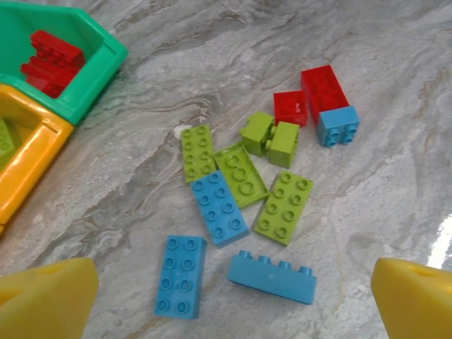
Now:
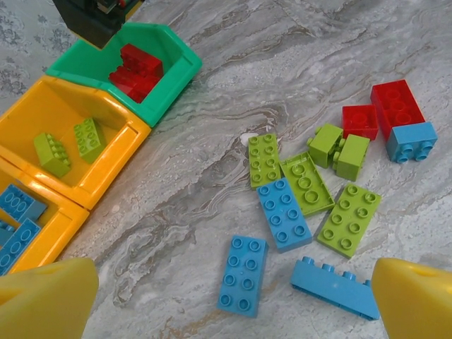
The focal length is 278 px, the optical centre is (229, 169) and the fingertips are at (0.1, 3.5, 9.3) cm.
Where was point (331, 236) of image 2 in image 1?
[267, 226]
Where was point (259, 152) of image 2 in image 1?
[192, 145]
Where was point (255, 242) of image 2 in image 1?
[191, 241]
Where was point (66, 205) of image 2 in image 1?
out of view
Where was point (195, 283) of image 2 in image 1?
[132, 290]
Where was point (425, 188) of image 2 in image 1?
[352, 170]
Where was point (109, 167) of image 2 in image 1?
[23, 173]
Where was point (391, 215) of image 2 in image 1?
[323, 198]
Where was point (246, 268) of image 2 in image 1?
[183, 269]
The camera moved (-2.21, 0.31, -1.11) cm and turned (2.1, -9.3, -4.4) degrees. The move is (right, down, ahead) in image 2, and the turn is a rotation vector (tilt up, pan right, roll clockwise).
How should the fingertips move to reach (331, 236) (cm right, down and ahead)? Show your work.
Match in image 1: (267, 226)
Lens distortion: small
Without the rotation = (267, 226) rotated by (-2.1, 9.3, 4.4) degrees = (310, 244)
Shift in x = 310 − 331 = -21 px
Pixels from centre = 310 − 229 = 81 px
Depth = (focal length × move right − pixels from centre × move ahead) / shift = (278 × (-2.21) − 81 × (-1.11)) / (-21) = (-614.38 − (-89.91)) / (-21) = -524.47 / (-21) = 25.0 cm
Right of the camera = (x − centre x) × depth / focal length = (331 − 229) × 25.0 / 278 = 9.2 cm
Down from the camera = (y − centre y) × depth / focal length = (236 − 169) × 25.0 / 278 = 6.0 cm
Offset = (right, down, depth) − fingertips = (9.2, 6.0, 25.0) − (0.1, 3.5, 9.3) = (9.1, 2.5, 15.7) cm
Would the fingertips close on that exact spot? no
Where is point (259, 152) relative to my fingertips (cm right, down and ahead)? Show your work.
Match in image 1: (192, 145)
Lens distortion: small
Without the rotation = (192, 145) rotated by (-2.1, 9.3, 4.4) degrees = (239, 154)
Shift in x = 239 − 259 = -20 px
Pixels from centre = 239 − 229 = 10 px
Depth = (focal length × move right − pixels from centre × move ahead) / shift = (278 × (-2.21) − 10 × (-1.11)) / (-20) = (-614.38 − (-11.1)) / (-20) = -603.28 / (-20) = 30.2 cm
Right of the camera = (x − centre x) × depth / focal length = (259 − 229) × 30.2 / 278 = 3.3 cm
Down from the camera = (y − centre y) × depth / focal length = (152 − 169) × 30.2 / 278 = -1.8 cm
Offset = (right, down, depth) − fingertips = (3.3, -1.8, 30.2) − (0.1, 3.5, 9.3) = (3.2, -5.3, 20.9) cm
Would the fingertips close on that exact spot? no
